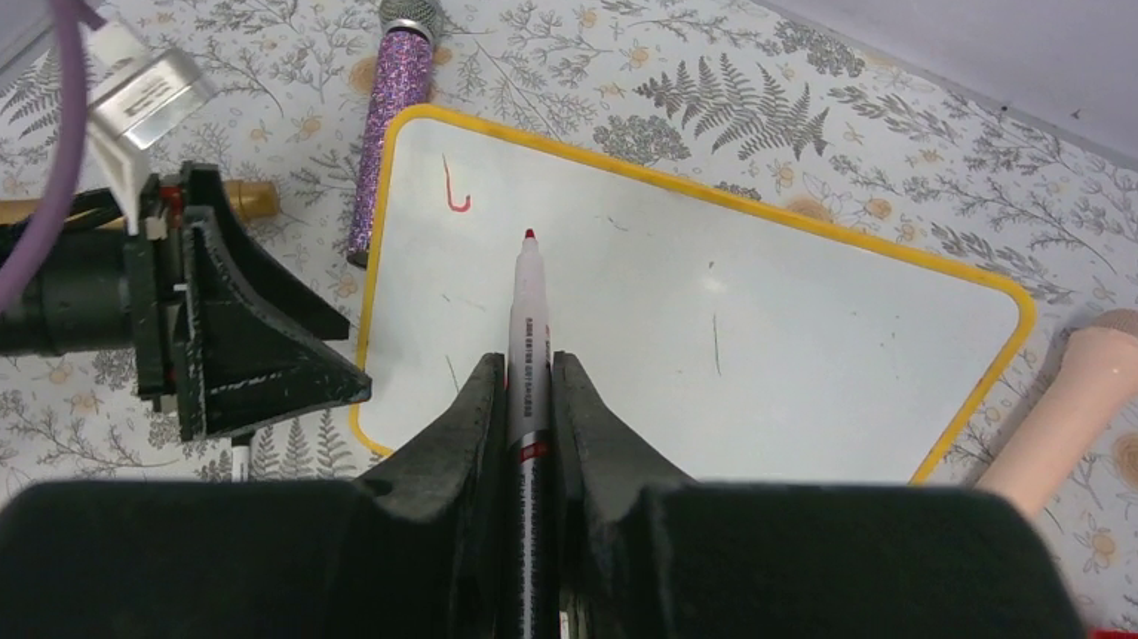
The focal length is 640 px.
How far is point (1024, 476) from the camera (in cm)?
38.1
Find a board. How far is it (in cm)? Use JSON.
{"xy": [796, 349], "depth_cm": 29.9}
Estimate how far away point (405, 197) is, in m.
0.314
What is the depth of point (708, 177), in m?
0.491
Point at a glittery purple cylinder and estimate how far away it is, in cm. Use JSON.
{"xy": [402, 76], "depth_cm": 47.0}
